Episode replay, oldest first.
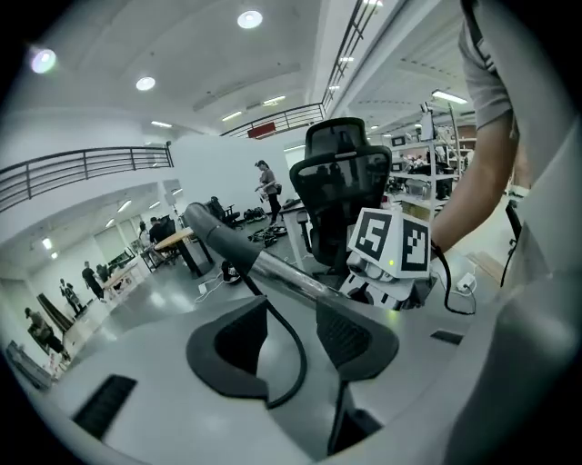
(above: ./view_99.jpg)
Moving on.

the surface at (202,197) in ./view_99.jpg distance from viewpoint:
4.31 meters
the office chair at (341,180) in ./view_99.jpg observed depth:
0.63 meters
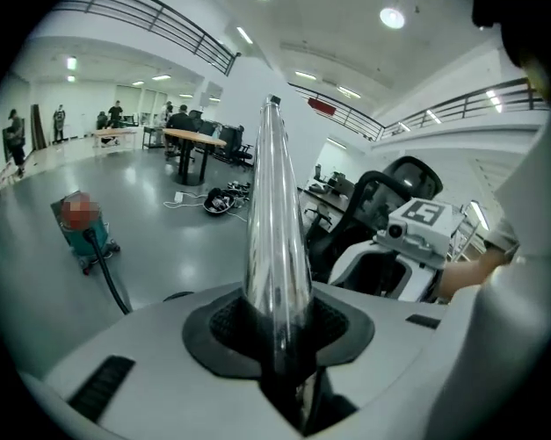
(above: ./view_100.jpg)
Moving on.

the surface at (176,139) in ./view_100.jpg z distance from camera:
2.32 meters
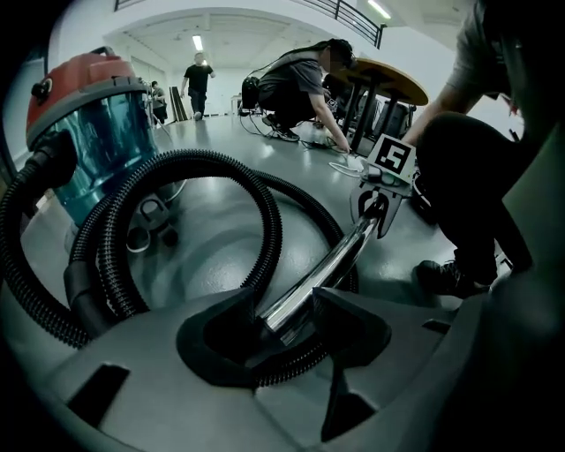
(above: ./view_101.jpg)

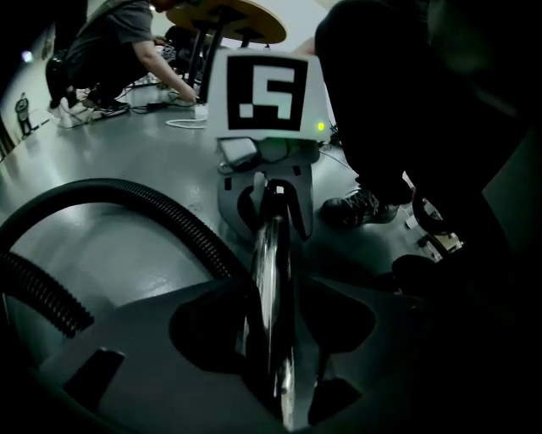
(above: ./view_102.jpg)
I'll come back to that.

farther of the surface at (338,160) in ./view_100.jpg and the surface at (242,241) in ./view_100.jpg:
the surface at (338,160) in ./view_100.jpg
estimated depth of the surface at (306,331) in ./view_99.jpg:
0.89 meters
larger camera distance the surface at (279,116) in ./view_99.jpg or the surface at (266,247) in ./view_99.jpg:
the surface at (279,116) in ./view_99.jpg
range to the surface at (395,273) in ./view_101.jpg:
0.28 meters
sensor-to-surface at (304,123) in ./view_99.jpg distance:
5.02 meters
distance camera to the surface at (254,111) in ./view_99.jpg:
6.60 meters
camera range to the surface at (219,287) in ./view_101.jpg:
0.22 meters
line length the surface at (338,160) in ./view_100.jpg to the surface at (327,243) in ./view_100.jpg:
6.50 meters
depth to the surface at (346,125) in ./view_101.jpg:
1.26 meters
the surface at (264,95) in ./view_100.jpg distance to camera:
3.23 meters
